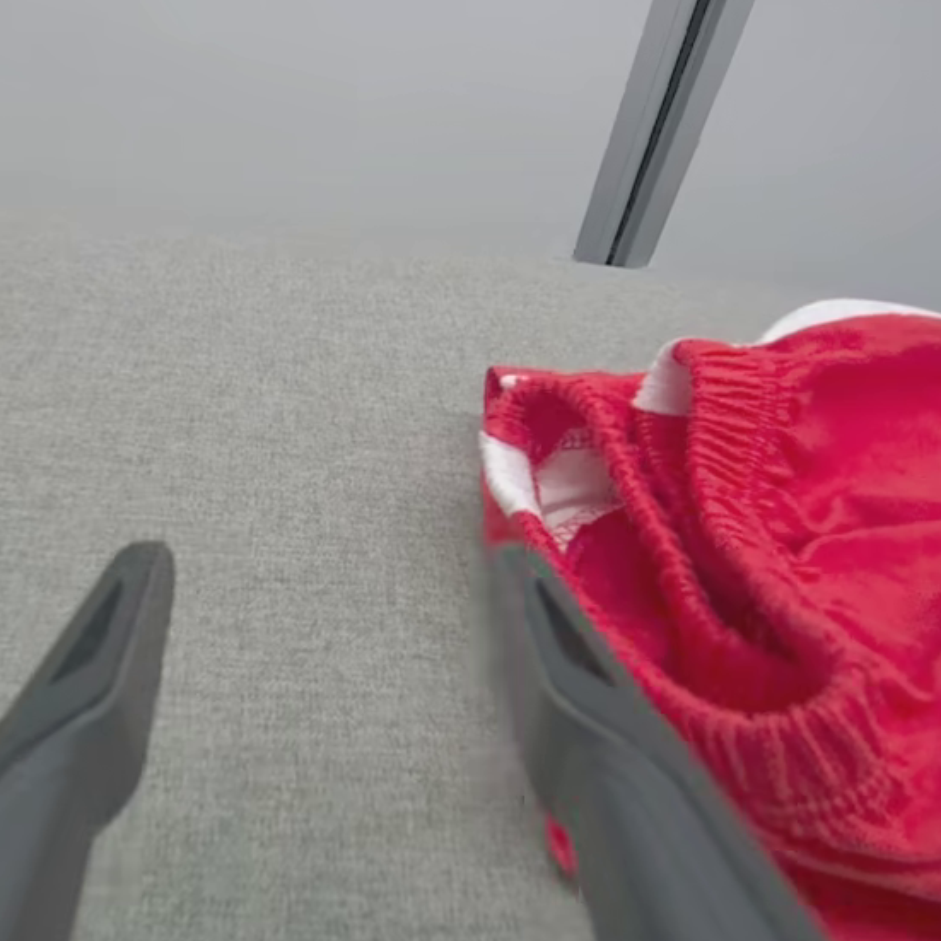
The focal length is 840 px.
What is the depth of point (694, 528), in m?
0.15
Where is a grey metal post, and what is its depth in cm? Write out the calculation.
Pixel: (644, 171)
Edges: (631, 71), (711, 102)
Size in pixels = √((711 − 631)² + (102 − 71)²) = 86 px
Physical size ≈ 6.3 cm
Depth = focal length × physical size ÷ size in pixels = 840 × 6.3 ÷ 86 = 61.5 cm
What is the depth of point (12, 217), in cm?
32.6
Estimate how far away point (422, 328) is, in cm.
28.9
